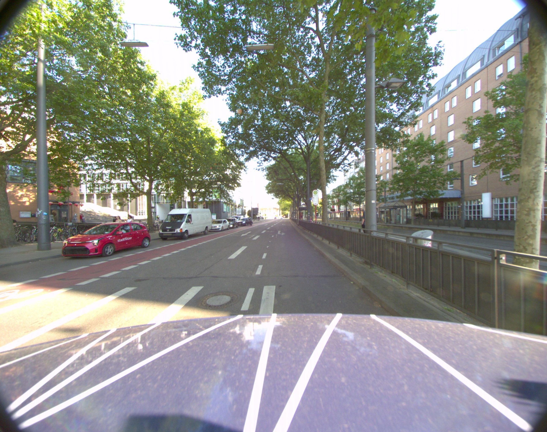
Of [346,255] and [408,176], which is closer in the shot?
[346,255]

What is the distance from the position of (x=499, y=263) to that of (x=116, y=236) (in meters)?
15.3

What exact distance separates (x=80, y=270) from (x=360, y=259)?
9411 millimetres

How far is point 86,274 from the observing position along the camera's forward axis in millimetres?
6181

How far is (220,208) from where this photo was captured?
195ft

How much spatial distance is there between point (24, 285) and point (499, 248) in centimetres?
1849

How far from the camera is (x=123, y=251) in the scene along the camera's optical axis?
931 centimetres

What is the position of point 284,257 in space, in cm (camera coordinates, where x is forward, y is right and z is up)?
(791, 39, -160)

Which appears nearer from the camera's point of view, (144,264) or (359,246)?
(359,246)

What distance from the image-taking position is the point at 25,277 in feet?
19.9

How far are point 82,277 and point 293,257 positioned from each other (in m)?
6.95

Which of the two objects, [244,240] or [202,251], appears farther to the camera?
[244,240]

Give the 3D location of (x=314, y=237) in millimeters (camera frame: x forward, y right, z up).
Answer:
(12647, 2611, -1294)

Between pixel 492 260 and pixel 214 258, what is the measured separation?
1067 centimetres

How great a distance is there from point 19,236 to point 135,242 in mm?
9445

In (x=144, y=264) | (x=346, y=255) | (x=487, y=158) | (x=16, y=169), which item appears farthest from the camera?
(x=487, y=158)

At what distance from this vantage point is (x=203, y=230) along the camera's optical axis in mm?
17965

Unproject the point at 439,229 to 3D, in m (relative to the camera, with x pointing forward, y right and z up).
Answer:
(17.49, 15.04, -1.02)

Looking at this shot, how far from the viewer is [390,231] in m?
19.2

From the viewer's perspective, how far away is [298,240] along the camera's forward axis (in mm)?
12997

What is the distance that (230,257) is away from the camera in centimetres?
817

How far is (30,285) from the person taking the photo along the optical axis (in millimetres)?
5254

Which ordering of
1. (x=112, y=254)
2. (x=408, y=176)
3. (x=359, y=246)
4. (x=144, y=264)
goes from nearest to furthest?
(x=359, y=246) < (x=144, y=264) < (x=112, y=254) < (x=408, y=176)
